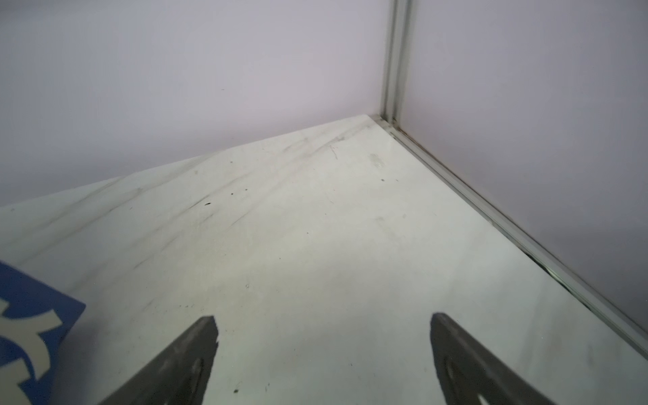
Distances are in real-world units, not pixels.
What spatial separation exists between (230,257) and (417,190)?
9.09 inches

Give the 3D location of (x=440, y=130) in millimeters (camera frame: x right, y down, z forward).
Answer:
(194, -102, 365)

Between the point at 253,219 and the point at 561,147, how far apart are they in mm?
331

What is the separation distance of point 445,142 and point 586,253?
0.663 ft

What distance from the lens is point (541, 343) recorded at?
0.557ft

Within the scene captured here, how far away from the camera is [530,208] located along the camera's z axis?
0.877ft

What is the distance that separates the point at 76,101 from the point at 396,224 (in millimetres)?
444

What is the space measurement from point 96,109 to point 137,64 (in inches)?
3.37

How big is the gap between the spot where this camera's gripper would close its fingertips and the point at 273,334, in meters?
0.111

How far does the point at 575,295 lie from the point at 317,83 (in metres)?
0.405

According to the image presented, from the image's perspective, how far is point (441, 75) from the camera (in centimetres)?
33.8

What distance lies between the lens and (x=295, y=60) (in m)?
0.368

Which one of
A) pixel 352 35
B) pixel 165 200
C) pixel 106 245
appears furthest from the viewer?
pixel 352 35

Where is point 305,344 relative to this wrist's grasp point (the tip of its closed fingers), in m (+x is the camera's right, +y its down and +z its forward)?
(-0.012, 0.057, 0.083)

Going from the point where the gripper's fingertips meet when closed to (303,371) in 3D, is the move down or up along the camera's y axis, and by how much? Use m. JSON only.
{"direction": "down", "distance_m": 0.068}

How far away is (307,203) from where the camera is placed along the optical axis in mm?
280

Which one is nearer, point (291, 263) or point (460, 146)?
point (291, 263)

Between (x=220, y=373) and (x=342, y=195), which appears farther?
(x=342, y=195)

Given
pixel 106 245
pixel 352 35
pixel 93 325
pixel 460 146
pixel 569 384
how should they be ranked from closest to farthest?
pixel 569 384
pixel 93 325
pixel 106 245
pixel 460 146
pixel 352 35

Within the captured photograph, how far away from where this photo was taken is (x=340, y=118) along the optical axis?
17.80 inches

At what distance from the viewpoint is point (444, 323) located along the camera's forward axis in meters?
0.086

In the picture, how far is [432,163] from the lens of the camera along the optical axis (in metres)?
0.336

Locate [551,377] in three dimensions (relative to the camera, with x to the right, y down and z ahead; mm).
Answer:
(159, 116, 156)

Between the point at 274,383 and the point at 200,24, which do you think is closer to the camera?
the point at 274,383

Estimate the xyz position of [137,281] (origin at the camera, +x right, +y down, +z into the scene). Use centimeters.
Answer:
(-18.0, 7.7, 22.4)

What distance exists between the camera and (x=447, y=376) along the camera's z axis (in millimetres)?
83

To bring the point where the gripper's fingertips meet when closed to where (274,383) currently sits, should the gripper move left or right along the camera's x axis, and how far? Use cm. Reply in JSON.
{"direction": "left", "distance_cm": 3.3}
